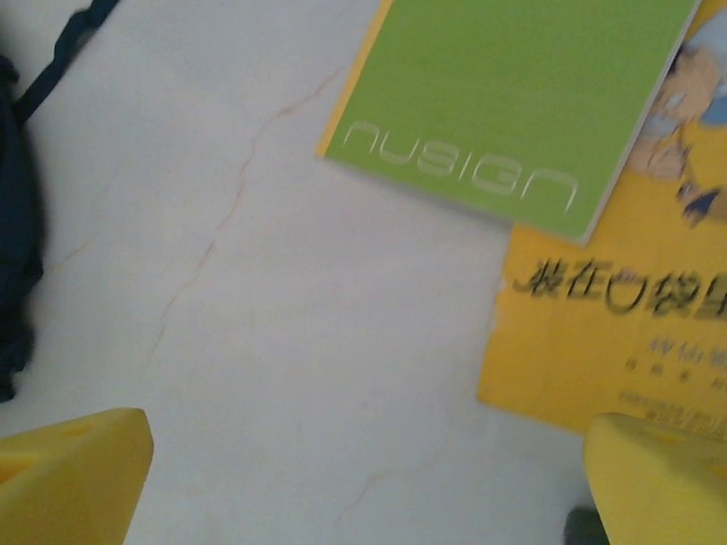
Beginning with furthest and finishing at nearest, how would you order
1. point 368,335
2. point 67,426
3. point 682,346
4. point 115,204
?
point 115,204 > point 368,335 > point 682,346 > point 67,426

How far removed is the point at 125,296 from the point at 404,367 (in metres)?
0.205

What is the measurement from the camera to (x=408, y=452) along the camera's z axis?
209mm

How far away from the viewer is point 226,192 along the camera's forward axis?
278 millimetres

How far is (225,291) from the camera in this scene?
268 mm

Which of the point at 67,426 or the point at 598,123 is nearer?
the point at 67,426

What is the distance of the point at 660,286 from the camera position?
0.546ft

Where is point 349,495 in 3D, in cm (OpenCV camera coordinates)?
(-0.6, 11.0, 21.9)

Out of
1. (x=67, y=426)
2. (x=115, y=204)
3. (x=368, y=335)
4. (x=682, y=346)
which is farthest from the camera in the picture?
(x=115, y=204)

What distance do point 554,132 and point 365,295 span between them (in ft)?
0.375

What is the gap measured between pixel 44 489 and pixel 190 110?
0.284 metres

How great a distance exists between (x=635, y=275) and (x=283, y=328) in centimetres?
17.0

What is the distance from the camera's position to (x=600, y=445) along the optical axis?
8.8 centimetres

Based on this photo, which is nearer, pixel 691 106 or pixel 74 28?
pixel 691 106

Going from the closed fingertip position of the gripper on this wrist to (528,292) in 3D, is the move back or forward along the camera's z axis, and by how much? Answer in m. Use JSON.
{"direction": "forward", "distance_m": 0.093}

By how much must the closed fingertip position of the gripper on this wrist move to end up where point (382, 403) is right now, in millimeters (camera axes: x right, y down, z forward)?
(9, 30, 124)

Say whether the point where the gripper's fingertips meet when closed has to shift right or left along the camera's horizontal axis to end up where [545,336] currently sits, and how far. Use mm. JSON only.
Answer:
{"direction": "right", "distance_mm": 74}

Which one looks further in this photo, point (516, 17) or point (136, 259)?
point (136, 259)

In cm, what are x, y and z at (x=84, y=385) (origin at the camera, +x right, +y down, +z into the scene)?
(-19.4, 7.9, 30.9)

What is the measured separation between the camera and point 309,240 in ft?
0.813

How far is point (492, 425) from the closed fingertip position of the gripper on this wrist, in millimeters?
120

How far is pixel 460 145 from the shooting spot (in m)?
0.202

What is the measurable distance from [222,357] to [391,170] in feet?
0.477

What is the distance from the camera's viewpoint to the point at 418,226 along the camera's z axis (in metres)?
0.222

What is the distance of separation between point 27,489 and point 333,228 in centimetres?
19.1

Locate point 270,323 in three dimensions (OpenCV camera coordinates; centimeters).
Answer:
(-5.1, 2.8, 25.1)

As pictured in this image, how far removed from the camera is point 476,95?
203 millimetres
